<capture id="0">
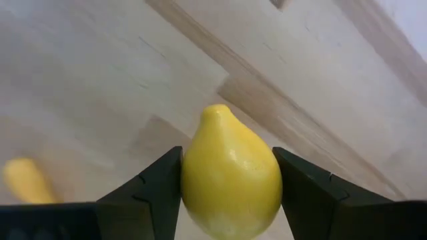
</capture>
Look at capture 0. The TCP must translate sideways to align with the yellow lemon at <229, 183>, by 0.4 cm left.
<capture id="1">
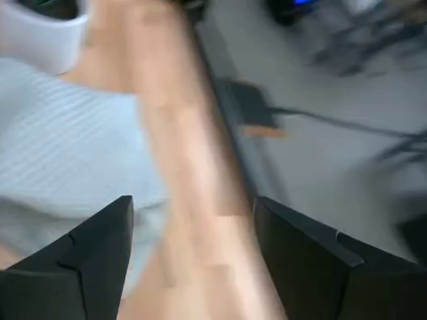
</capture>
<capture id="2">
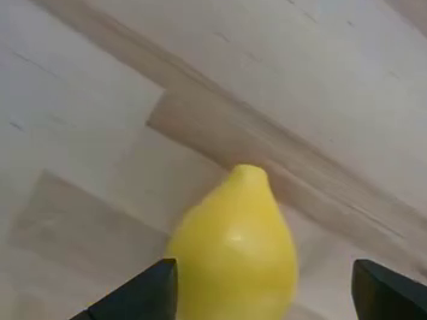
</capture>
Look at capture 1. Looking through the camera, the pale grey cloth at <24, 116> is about 22.6 cm away.
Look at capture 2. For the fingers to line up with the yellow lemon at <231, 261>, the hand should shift 1.3 cm left.
